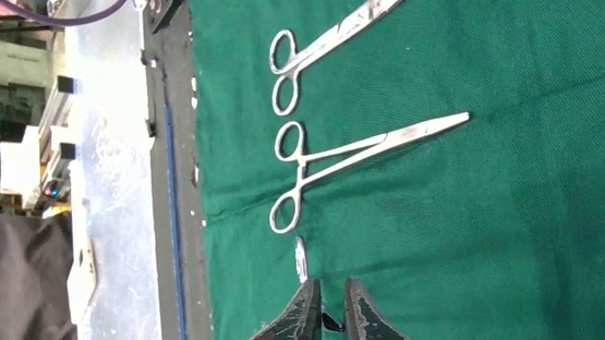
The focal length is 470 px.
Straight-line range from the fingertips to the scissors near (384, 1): 14.5 centimetres.
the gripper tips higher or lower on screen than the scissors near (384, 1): Lower.
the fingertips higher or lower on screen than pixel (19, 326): Higher.
